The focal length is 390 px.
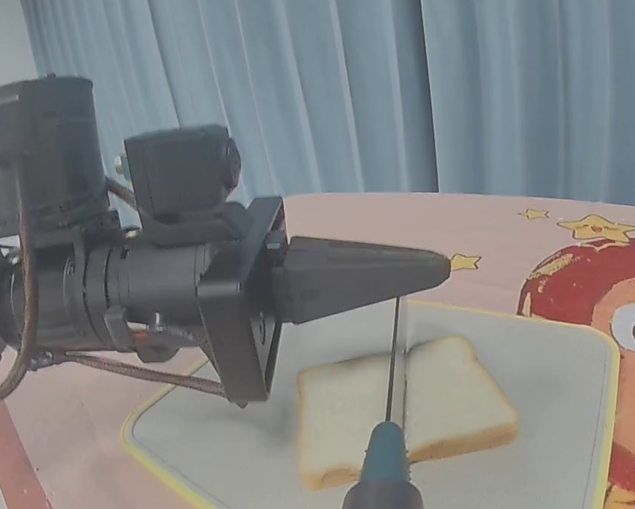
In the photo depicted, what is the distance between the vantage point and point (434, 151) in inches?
41.65

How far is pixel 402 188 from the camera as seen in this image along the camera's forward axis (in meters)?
1.140

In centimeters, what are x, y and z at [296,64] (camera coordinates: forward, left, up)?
(124.6, 8.0, 61.9)

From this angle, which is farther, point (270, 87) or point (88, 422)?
point (270, 87)

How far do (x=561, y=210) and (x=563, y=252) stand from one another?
0.430ft

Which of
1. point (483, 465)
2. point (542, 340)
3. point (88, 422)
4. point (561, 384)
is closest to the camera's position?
point (483, 465)

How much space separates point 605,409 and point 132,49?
2.194m

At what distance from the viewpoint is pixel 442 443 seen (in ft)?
0.491

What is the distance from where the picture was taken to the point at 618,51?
667 mm

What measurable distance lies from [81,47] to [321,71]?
5.848ft

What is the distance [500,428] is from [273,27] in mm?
1398

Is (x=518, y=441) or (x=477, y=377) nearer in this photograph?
(x=518, y=441)

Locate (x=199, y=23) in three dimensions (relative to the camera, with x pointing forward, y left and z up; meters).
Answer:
(1.428, 0.469, 0.899)

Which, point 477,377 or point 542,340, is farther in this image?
point 542,340

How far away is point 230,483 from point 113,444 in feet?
0.317

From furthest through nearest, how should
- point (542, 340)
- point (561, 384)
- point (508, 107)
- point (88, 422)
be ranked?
point (508, 107) > point (88, 422) > point (542, 340) > point (561, 384)

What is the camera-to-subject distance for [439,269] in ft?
0.536

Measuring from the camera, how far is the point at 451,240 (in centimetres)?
38.7

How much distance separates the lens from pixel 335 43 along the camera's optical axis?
1.106 meters

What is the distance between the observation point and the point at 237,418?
0.684ft

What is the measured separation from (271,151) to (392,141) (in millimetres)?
533

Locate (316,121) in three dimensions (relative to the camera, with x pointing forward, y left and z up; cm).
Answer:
(128.5, 1.0, 43.7)

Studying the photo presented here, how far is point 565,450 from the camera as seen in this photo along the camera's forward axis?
5.24 inches
